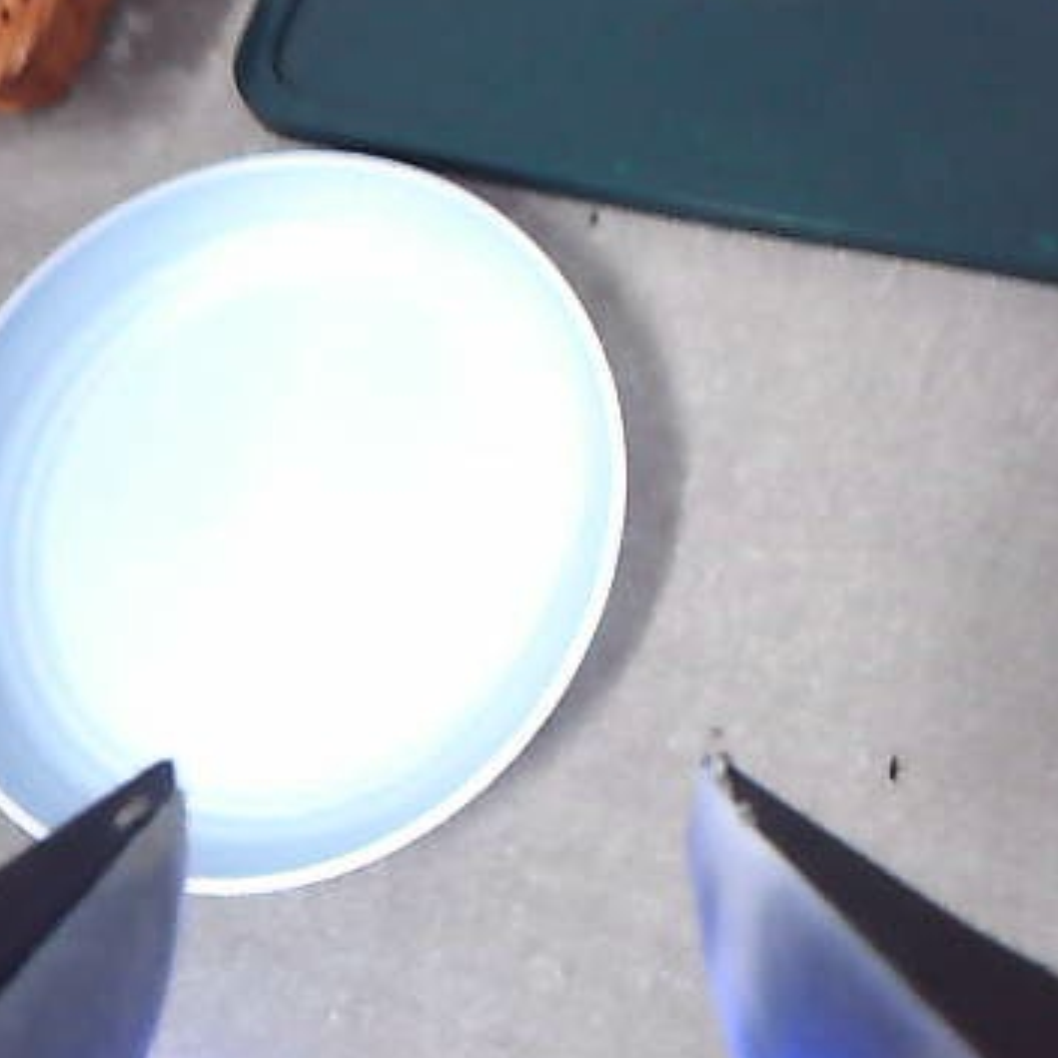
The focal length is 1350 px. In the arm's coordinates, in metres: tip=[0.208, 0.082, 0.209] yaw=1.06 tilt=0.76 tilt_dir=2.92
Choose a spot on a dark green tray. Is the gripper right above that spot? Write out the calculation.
Dark green tray: at (777, 16)
Spot straight below the gripper: (652, 931)
Offset right in the image: about 0.047 m
Offset up in the image: about 0.237 m
Image right, in the arm's axes = (cos(yaw), sin(yaw)) = (cos(1.06), sin(1.06)) = (0.489, 0.872)
Image up, in the arm's axes = (-sin(yaw), cos(yaw)) = (-0.872, 0.489)
Move = offset right * image right + offset up * image up = 0.047 * (0.489, 0.872) + 0.237 * (-0.872, 0.489) = (-0.184, 0.157) m
Target = tip + move = (0.208, 0.082) + (-0.184, 0.157) = (0.024, 0.239) m
Distance to move = sqrt((-0.184)^2 + 0.157^2) = 0.242 m
Lined up (within 0.02 m)? 0.242 >= 0.02, so no
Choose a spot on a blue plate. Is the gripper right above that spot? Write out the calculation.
Blue plate: at (271, 511)
Spot straight below the gripper: (652, 931)
Offset right in the image: about -0.098 m
Offset up in the image: about 0.112 m
Image right, in the arm's axes = (cos(yaw), sin(yaw)) = (cos(1.06), sin(1.06)) = (0.489, 0.872)
Image up, in the arm's axes = (-sin(yaw), cos(yaw)) = (-0.872, 0.489)
Move = offset right * image right + offset up * image up = -0.098 * (0.489, 0.872) + 0.112 * (-0.872, 0.489) = (-0.146, -0.031) m
Target = tip + move = (0.208, 0.082) + (-0.146, -0.031) = (0.062, 0.051) m
Distance to move = sqrt((-0.146)^2 + (-0.031)^2) = 0.149 m
Lined up (within 0.02 m)? 0.149 >= 0.02, so no
